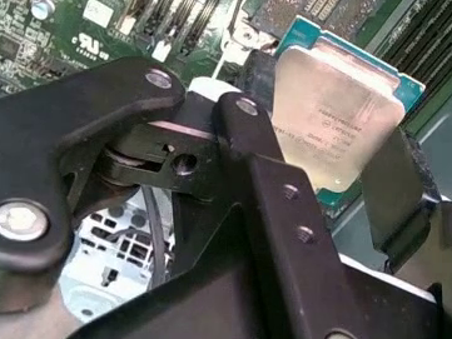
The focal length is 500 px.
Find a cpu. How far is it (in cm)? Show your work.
Pixel: (334, 119)
Opposite edges: (274, 68), (377, 147)
Apparent size = √((377 - 274)² + (147 - 68)²) = 130 px
Physical size ≈ 4.1 cm
Distance = focal length · physical size / apparent size = 500 · 4.1 / 130 = 15.8 cm
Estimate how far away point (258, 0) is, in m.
0.248
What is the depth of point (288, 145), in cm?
15.5
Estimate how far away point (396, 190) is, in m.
0.139
